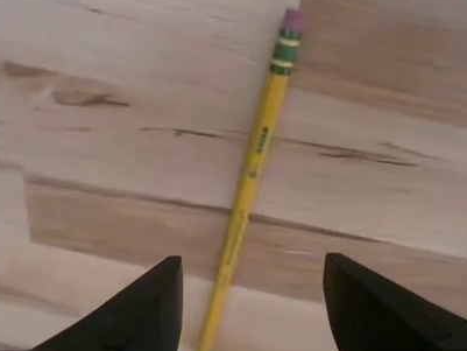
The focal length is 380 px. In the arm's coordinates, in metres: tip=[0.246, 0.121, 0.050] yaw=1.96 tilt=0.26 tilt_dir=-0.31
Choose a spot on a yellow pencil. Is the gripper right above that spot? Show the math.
Yellow pencil: at (247, 187)
Going straight down, the gripper lands at: (266, 177)
Error right in the image ~ -0.007 m
Error up in the image ~ -0.004 m
Image right, in the arm's axes = (cos(yaw), sin(yaw)) = (cos(1.96), sin(1.96)) = (-0.379, 0.925)
Image up, in the arm's axes = (-sin(yaw), cos(yaw)) = (-0.925, -0.379)
Move = error right * image right + error up * image up = -0.007 * (-0.379, 0.925) + (-0.004) * (-0.925, -0.379) = (0.006, -0.005) m
Goal = tip + move = (0.246, 0.121) + (0.006, -0.005) = (0.252, 0.116) m
Length of the move = sqrt(0.006**2 + (-0.005)**2) = 0.008 m
Lined up (within 0.02 m)? 0.008 < 0.02, so yes
